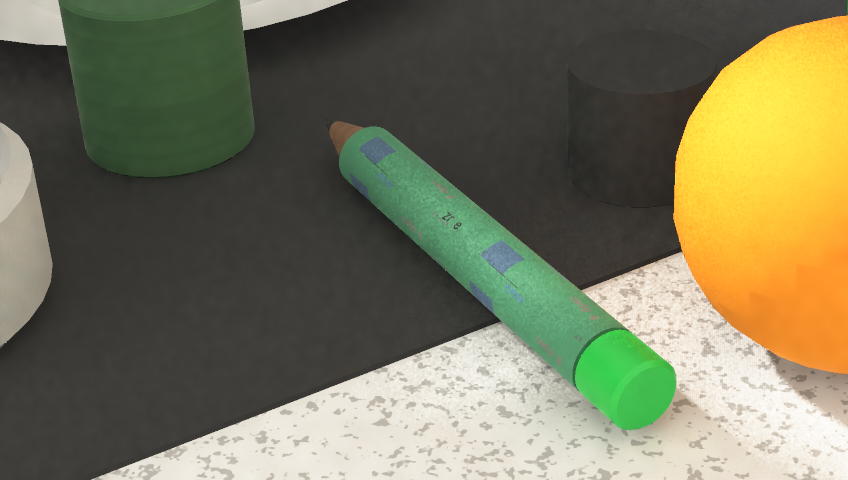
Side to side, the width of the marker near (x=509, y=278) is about 16 millimetres.
